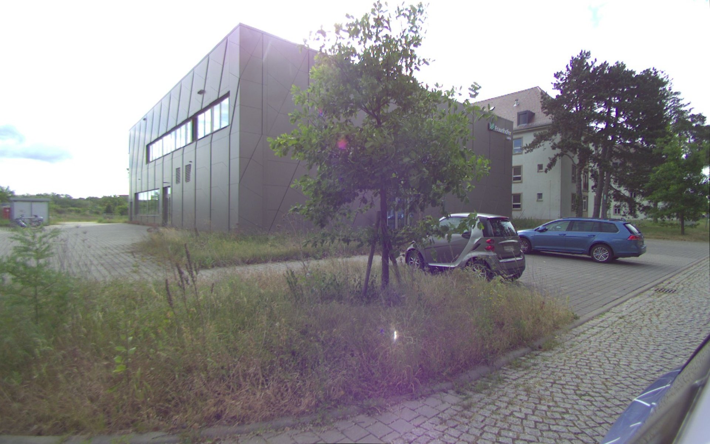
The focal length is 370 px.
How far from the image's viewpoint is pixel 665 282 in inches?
359

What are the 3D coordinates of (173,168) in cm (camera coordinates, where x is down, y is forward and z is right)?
(-337, 2622, -1261)

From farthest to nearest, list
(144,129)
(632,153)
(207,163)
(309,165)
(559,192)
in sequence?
1. (559,192)
2. (632,153)
3. (144,129)
4. (207,163)
5. (309,165)

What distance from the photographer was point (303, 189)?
6879mm

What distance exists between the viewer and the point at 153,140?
31.6 metres

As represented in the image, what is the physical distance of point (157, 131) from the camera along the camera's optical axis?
29982 millimetres

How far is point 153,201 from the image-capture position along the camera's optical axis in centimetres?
3173

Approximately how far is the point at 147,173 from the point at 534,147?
3983 cm

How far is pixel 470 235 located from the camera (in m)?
8.25

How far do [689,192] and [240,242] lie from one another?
30.9m

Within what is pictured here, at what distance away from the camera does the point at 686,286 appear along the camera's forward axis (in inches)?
331

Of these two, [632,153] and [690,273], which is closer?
[690,273]

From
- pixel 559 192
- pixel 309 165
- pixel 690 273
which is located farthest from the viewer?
pixel 559 192

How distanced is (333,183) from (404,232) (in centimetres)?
177

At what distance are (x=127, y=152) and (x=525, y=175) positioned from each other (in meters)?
46.8

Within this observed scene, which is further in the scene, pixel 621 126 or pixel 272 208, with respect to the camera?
pixel 621 126

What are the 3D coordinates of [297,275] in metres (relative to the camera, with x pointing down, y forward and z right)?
(1.11, 7.30, -1.05)

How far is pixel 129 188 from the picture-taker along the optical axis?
39.3 m

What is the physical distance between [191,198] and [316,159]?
19.4 metres

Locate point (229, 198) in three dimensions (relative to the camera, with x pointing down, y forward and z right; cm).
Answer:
(-94, 1846, -606)

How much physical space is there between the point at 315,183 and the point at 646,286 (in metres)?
7.88

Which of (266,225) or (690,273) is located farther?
(266,225)

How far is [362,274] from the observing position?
7.92 meters
